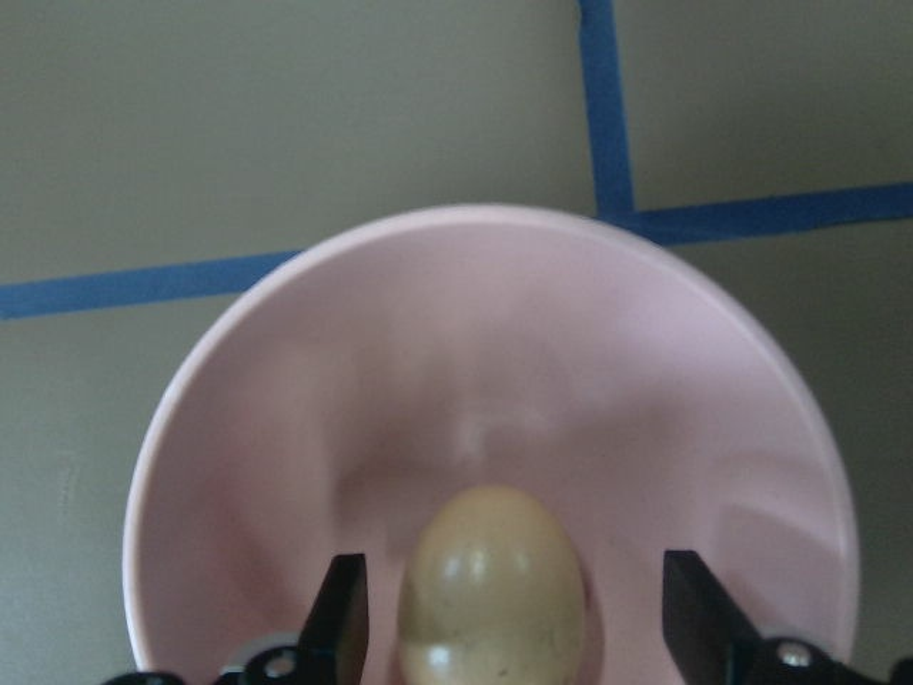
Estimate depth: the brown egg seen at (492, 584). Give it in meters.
0.147 m.
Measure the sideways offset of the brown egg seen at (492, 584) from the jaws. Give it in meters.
Left by 0.005 m.
